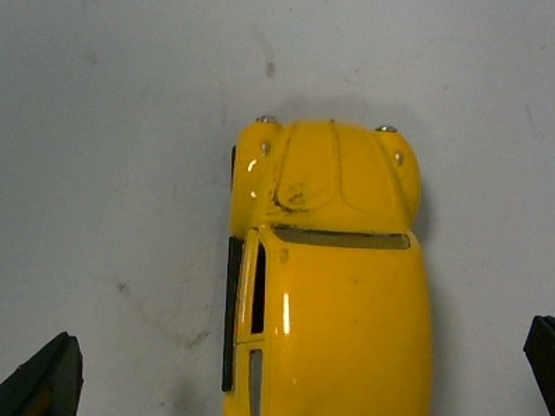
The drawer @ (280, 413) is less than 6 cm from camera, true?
no drawer in this image
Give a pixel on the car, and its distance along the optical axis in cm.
(327, 334), 10.6 cm
